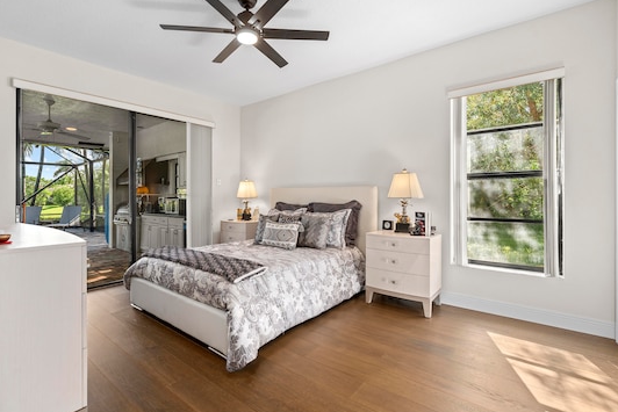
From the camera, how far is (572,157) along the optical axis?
271 centimetres

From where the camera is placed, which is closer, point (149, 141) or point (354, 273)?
point (354, 273)

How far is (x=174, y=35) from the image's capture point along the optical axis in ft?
9.45

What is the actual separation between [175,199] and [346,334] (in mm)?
3496

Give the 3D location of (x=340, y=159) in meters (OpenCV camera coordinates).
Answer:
(0.42, -0.63, 4.10)

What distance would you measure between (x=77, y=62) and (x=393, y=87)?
12.1 ft

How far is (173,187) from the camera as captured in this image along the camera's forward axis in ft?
15.8

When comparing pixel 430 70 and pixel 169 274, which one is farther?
pixel 430 70

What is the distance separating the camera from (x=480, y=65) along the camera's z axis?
308 centimetres

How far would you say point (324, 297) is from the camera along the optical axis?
2961 millimetres

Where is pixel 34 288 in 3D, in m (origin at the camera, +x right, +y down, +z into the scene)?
(-1.16, 0.35, 1.25)

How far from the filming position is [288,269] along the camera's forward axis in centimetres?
262

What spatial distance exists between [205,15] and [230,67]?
3.48 feet

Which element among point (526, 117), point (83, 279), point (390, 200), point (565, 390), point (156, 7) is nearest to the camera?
point (83, 279)

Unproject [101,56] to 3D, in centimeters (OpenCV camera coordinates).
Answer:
(-234, -169, 326)

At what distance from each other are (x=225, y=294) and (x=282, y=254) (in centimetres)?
97

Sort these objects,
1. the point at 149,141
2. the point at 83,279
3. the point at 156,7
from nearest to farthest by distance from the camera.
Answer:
the point at 83,279 → the point at 156,7 → the point at 149,141

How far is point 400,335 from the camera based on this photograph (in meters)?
2.60

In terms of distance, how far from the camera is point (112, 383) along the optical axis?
73.5 inches

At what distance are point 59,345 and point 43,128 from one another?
3432mm

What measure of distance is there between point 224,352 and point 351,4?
113 inches

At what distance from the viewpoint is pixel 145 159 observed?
14.7ft
